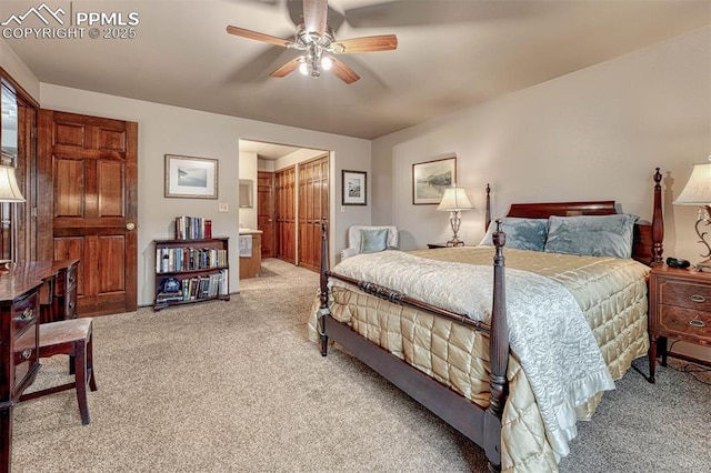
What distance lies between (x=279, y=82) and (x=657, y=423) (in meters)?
3.88

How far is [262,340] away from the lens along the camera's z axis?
114 inches

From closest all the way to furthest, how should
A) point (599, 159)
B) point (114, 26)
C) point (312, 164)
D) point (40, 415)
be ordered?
point (40, 415), point (114, 26), point (599, 159), point (312, 164)

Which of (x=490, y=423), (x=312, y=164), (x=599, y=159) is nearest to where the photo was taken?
(x=490, y=423)

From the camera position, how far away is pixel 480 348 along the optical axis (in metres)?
1.40

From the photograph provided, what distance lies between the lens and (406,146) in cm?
513

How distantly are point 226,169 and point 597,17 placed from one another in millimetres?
4180

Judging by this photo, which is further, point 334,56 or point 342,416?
point 334,56

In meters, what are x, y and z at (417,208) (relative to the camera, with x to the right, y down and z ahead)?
(0.96, -0.44, 5.01)

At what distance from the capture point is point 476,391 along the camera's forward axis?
55.6 inches

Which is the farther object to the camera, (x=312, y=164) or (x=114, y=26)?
(x=312, y=164)

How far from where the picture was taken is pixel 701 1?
212 cm

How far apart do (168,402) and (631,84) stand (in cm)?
425

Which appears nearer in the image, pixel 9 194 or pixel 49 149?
pixel 9 194

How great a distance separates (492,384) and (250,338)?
2278mm

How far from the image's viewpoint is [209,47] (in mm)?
2635

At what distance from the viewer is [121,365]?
239cm

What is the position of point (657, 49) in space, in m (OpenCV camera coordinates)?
(2.44, -1.52, 2.61)

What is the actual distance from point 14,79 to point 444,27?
3.62 metres

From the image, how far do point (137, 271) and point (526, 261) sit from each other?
410 centimetres

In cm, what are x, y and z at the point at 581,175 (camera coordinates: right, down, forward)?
(217, -58, 310)

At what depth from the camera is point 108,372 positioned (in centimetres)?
228

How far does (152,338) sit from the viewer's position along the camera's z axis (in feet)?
9.68
